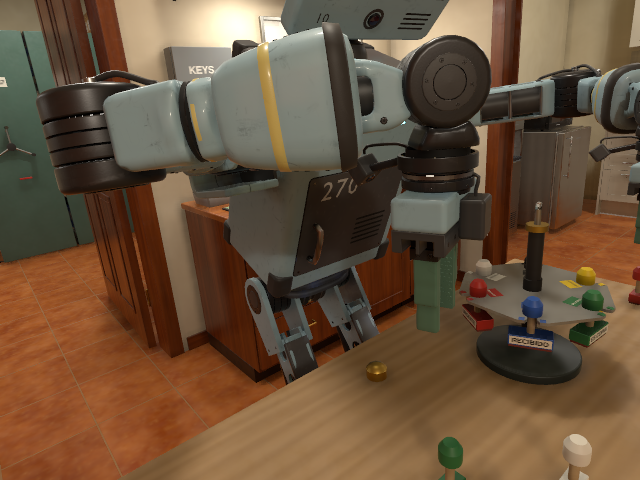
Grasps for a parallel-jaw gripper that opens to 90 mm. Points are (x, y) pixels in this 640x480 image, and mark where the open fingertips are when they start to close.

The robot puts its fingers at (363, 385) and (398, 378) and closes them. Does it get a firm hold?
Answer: No

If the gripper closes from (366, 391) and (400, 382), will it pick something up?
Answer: No

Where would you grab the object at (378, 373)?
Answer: [[359, 378], [392, 371]]

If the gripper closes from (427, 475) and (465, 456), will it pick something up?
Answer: Yes

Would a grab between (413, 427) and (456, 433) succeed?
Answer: No

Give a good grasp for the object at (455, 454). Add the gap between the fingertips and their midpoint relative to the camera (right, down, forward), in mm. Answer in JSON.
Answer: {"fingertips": [[426, 465], [474, 474]], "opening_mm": 44, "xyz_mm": [125, 220, 410]}

